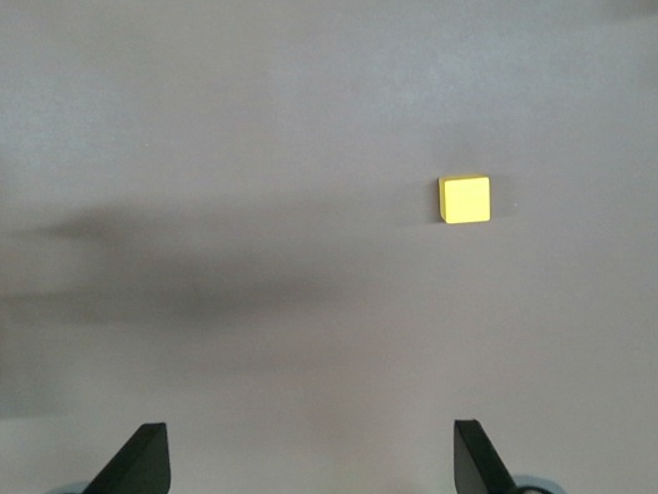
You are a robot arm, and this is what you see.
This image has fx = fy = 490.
### Quick one: depth of the surface at (x=57, y=247)?
65.4 centimeters.

### Kindly provide the distance between the surface at (x=616, y=445) and the surface at (x=330, y=129).
57.8 centimeters.

### From the camera, how far is the surface at (x=616, y=445)?
65.0 centimeters.

### Where along the depth axis is the surface at (x=339, y=93), counting from the camera?
57.6 centimeters.

### Next, the distance between the surface at (x=339, y=93) and the surface at (x=307, y=84).
3.8 centimeters.

### Tell me the distance between the camera and the surface at (x=307, y=84).
57.7 centimeters.

